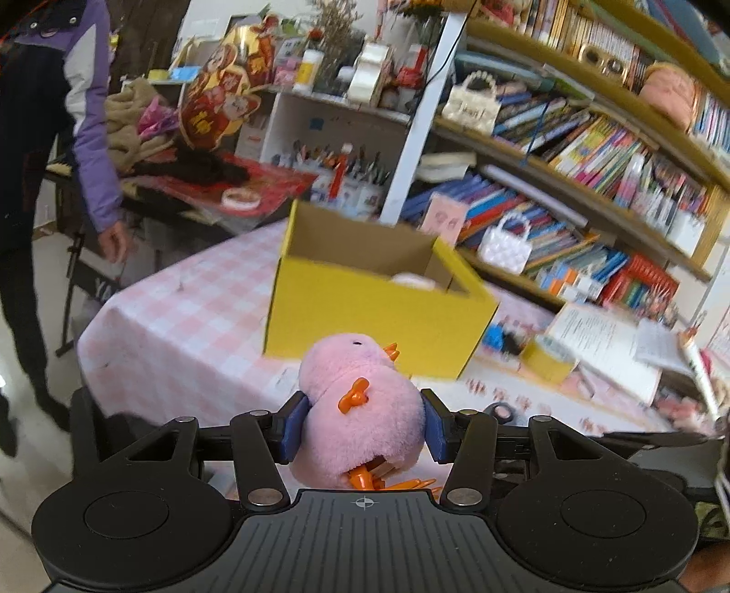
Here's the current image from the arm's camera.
**Question:** Give the pixel coordinates of a pink plush chick. It may not be in the frame, in which case answer "n/a".
**Answer:** <361, 406>

